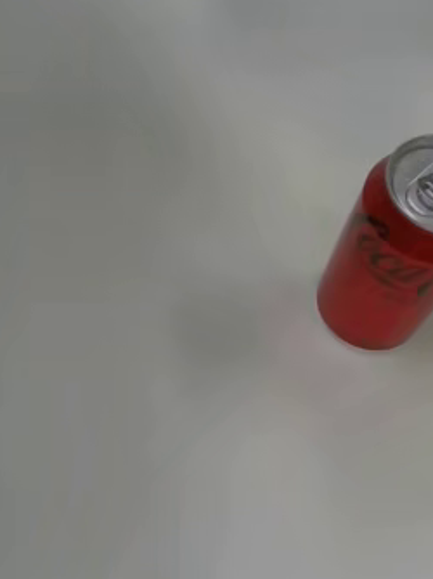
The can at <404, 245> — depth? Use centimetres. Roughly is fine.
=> Around 31 centimetres.
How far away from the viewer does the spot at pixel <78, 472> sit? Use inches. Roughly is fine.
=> Around 14 inches.
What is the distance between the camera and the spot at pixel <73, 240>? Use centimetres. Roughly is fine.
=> Around 42 centimetres.
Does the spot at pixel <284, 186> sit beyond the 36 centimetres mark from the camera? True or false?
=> True.
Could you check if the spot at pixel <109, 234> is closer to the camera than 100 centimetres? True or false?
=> True.
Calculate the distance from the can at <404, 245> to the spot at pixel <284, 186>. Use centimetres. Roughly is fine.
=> Around 16 centimetres.
